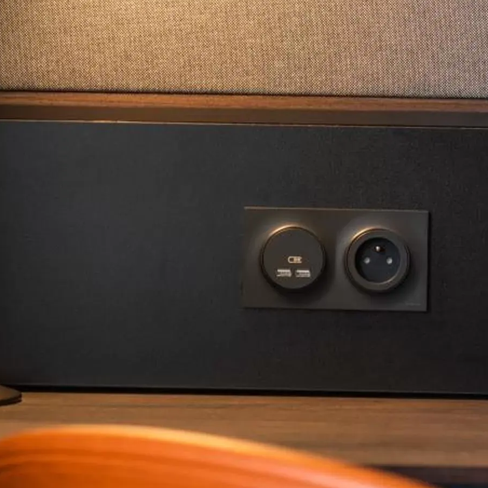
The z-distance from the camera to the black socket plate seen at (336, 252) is 1.51 m.
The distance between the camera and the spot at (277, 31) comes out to 1.54 m.
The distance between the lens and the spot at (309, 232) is 1.50 m.
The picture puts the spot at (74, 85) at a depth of 1.53 m.
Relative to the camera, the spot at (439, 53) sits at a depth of 1.54 m.
